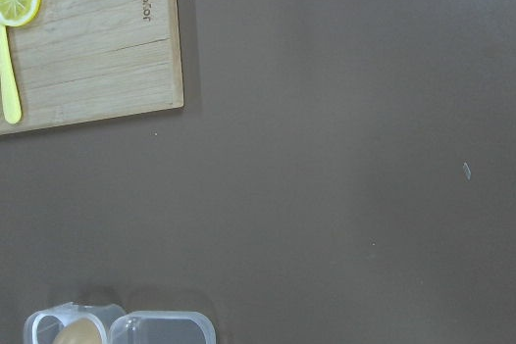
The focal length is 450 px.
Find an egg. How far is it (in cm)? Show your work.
Position in the image: (77, 343)
Edge pixels: (54, 340), (101, 340)
Apparent size = 101 - 54 = 47 px
Real size ≈ 4.0 cm
Distance from the camera = focal length · real size / apparent size = 450 · 4.0 / 47 = 38.3 cm
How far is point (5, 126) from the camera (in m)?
0.498
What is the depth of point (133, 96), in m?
0.441
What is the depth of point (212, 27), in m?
0.433
